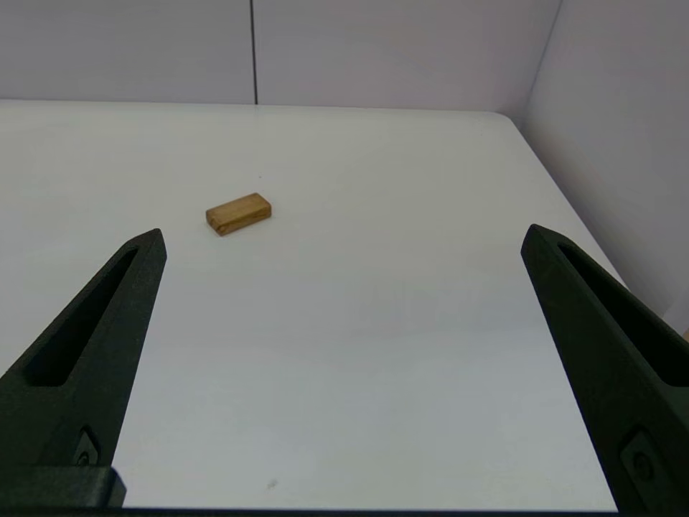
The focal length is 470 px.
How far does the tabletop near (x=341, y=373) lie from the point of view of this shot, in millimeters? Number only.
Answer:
374
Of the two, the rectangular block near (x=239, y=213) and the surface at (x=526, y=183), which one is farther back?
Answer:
surface at (x=526, y=183)
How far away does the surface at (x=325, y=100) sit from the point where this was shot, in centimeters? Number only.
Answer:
70.4
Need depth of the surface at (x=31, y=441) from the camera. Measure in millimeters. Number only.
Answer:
59
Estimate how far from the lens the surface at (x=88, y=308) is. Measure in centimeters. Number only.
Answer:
8.8
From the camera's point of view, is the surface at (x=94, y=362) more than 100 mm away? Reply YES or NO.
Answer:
NO
